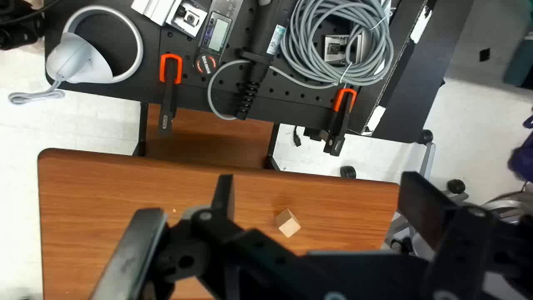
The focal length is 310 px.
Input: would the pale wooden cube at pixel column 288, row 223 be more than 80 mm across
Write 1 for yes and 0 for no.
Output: 0
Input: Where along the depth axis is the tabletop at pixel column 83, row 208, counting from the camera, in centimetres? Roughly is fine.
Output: 46 cm
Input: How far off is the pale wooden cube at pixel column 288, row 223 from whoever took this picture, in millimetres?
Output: 512 mm
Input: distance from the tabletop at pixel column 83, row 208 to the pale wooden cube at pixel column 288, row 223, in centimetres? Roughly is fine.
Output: 32 cm
